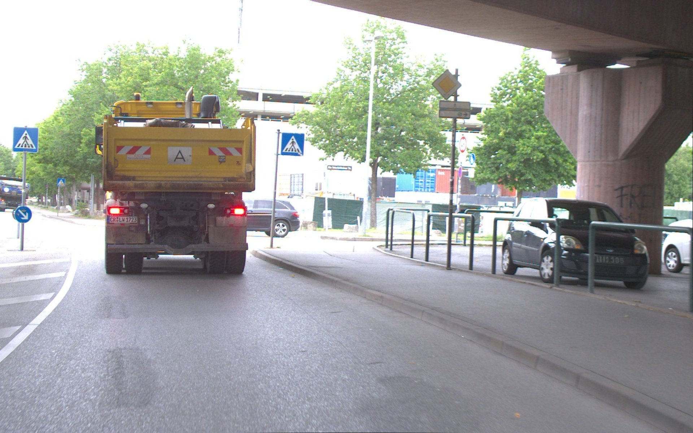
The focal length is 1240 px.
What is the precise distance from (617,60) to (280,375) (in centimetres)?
2058

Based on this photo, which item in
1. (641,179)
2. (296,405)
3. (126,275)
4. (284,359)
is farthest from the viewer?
(641,179)

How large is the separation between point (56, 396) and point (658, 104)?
19.9 metres

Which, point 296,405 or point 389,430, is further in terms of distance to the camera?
point 296,405

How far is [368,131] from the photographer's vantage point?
61869 millimetres

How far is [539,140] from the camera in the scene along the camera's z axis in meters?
64.4

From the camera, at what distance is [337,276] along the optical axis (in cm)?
2036

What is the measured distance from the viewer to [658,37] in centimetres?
2595

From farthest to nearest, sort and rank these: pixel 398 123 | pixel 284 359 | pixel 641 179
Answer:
pixel 398 123, pixel 641 179, pixel 284 359

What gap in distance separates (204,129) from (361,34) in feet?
131

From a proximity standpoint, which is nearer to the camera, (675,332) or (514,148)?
(675,332)

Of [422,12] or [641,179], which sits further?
[641,179]

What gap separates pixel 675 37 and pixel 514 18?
3.99 metres

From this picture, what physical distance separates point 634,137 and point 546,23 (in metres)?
4.04

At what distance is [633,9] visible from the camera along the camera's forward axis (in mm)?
25421

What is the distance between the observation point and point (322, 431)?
313 inches

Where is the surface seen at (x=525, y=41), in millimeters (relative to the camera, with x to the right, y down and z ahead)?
(4076, -3822, 27821)

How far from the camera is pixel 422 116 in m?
62.5

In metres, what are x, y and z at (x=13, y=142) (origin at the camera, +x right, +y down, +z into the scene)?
(-7.87, -1.65, 29.38)

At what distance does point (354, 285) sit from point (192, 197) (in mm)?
3882

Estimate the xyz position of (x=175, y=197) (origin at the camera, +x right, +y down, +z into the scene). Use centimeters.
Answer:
(-286, -24, 2106)

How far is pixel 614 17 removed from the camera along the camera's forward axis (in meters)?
25.1

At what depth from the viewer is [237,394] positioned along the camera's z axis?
30.4ft
